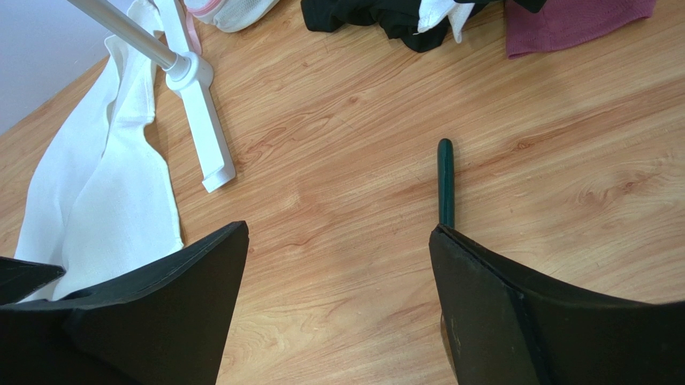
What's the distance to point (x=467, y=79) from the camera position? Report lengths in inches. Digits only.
11.7
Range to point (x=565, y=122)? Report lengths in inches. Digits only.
10.0
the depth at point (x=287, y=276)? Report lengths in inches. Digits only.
12.6
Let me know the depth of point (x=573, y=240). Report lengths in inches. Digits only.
9.1
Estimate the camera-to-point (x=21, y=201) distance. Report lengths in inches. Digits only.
23.2
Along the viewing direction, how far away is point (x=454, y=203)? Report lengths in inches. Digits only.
10.4
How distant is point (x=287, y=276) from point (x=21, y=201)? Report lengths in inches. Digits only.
22.4
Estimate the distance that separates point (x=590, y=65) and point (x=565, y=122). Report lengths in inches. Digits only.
1.9
